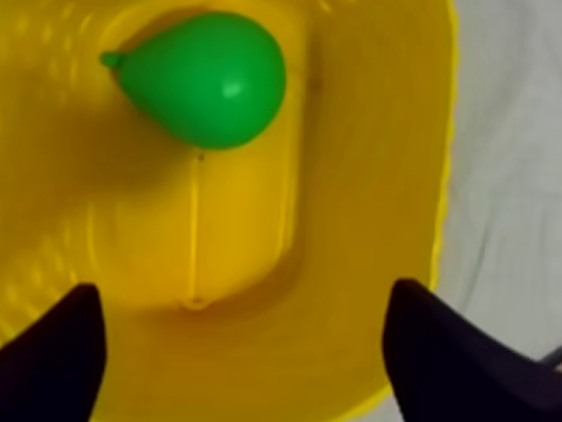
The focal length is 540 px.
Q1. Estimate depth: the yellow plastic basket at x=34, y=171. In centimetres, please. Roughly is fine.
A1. Roughly 23 centimetres from the viewpoint.

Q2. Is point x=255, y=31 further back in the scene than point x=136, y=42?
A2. no

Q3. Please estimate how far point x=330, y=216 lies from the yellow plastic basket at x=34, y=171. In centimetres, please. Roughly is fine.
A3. Approximately 15 centimetres.

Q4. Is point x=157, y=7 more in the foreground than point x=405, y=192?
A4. no

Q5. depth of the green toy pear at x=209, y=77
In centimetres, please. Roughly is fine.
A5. Maybe 23 centimetres.

